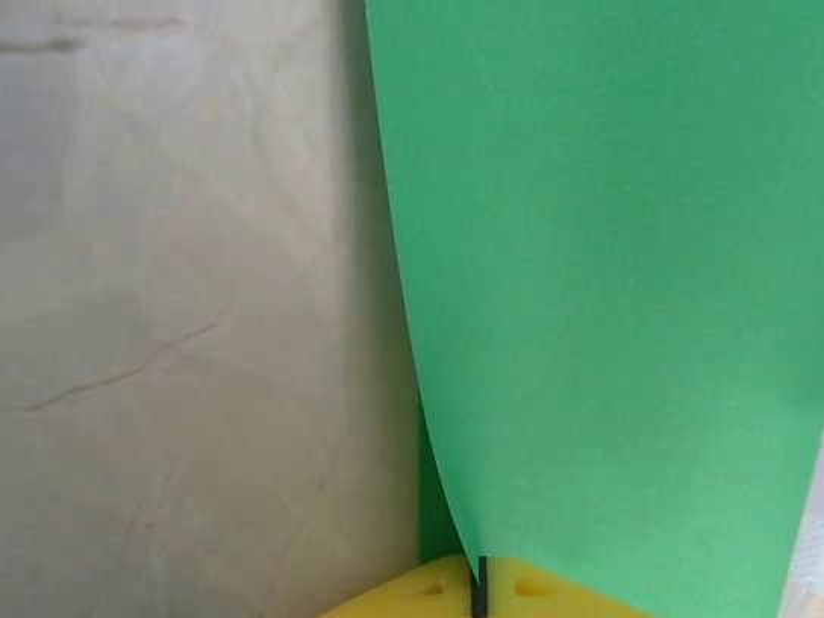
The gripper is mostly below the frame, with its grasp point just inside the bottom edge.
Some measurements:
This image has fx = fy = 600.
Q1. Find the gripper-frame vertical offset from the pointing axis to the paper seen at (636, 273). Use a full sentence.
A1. The up/down offset of the paper seen at (636, 273) from the tool axis, in the gripper's frame, is 4.4 cm up.

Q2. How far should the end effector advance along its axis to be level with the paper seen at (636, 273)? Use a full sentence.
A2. The approach depth from the fingertips to the paper seen at (636, 273) is about 2.3 cm.

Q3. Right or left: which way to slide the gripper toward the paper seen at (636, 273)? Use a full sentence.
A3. Relative to the gripper, the paper seen at (636, 273) is on the right.

